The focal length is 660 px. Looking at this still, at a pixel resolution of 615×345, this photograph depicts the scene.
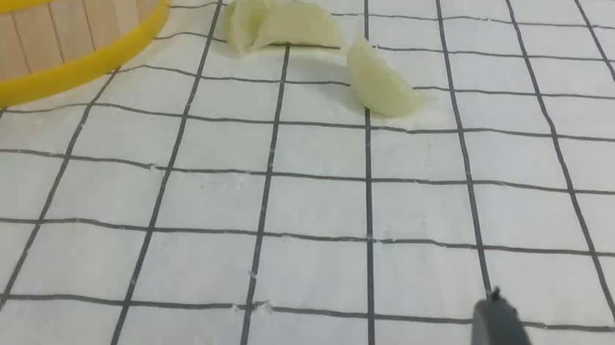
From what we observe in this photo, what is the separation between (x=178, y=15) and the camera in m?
0.430

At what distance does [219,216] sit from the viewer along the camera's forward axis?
297 millimetres

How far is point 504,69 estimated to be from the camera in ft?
1.284

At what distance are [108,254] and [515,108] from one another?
0.224 meters

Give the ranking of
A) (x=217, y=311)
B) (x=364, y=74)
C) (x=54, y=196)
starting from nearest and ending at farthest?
(x=217, y=311) → (x=54, y=196) → (x=364, y=74)

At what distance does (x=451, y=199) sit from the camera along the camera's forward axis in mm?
307

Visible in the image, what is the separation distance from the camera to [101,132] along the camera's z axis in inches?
13.30

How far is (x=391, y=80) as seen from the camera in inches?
13.78

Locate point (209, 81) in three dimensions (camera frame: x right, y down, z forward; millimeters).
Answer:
(-55, -52, 375)

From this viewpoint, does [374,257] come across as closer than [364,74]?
Yes

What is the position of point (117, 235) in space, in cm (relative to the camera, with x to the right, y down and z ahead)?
(-8.3, 2.7, 28.7)

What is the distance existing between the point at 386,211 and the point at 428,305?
54 mm

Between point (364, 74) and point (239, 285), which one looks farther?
point (364, 74)

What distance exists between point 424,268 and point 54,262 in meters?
0.154

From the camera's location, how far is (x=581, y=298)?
26.5 cm

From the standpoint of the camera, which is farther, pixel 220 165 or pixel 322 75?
pixel 322 75

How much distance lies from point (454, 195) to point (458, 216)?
13 millimetres

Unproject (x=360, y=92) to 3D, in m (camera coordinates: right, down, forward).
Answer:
(0.029, -0.043, 0.358)

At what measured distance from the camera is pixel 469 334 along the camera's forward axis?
252 mm

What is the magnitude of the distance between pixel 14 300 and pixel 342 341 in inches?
5.14

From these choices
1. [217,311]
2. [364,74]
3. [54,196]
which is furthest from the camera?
[364,74]

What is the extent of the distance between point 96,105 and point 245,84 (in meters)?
0.081

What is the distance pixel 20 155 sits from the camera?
32.3cm
